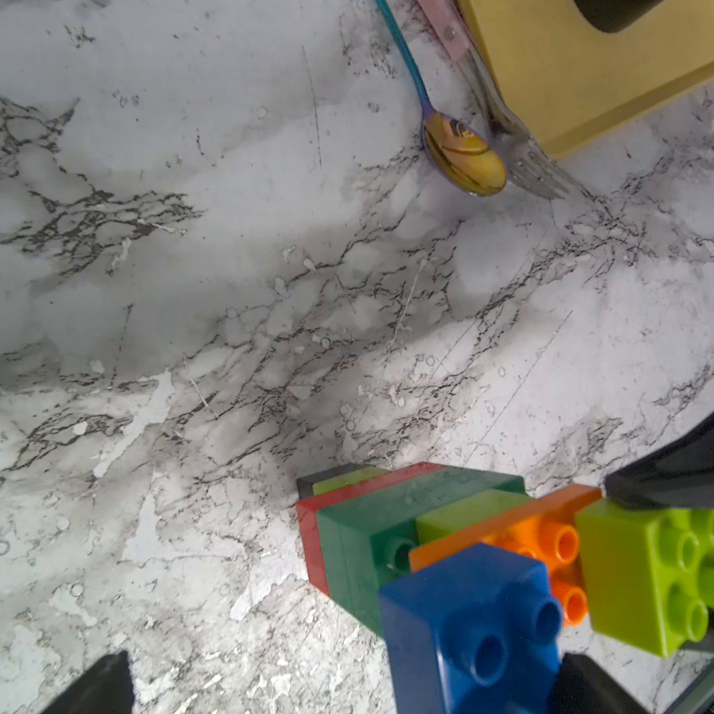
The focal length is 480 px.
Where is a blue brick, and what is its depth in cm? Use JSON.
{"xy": [474, 613], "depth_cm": 8.4}
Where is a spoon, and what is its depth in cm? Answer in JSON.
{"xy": [459, 153], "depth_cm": 24.9}
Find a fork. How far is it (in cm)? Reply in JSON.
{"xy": [531, 168], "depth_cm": 29.1}
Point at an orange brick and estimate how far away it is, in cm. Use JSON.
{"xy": [531, 530], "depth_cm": 12.1}
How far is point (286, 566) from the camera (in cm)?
22.0
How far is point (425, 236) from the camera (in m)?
0.256
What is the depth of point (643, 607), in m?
0.114
